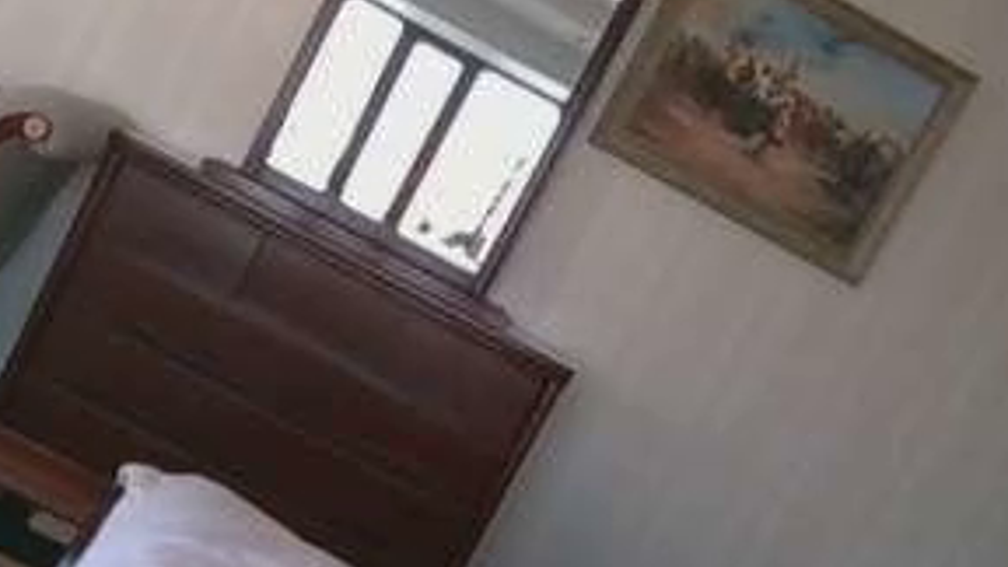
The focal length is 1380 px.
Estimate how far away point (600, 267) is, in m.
3.553
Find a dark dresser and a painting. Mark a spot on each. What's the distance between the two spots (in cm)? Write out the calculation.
Dark dresser: at (215, 330), depth ≈ 309.3 cm
Painting: at (768, 99), depth ≈ 347.3 cm
Offset in the image plane ≈ 146.3 cm
Depth offset = 347.3 − 309.3 = 38.0 cm
Distance = √(offset in the image plane² + depth offset²) = √(146.3² + 38.0²) = 151.2 cm
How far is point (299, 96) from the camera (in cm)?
341.8
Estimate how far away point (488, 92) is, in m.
3.433
